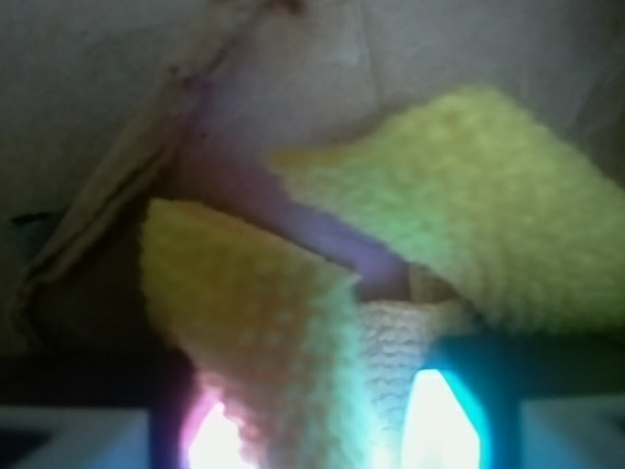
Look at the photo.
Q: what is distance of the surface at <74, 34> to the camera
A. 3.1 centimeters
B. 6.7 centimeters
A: B
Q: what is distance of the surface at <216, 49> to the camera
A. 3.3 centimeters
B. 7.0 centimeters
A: B
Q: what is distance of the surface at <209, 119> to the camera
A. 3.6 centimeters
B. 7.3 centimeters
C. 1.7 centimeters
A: B
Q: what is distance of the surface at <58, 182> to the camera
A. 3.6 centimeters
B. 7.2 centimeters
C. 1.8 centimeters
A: B
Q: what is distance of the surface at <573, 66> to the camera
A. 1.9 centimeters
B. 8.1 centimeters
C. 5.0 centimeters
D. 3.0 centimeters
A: B
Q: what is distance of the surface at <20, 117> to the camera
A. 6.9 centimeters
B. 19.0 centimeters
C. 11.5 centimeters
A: A
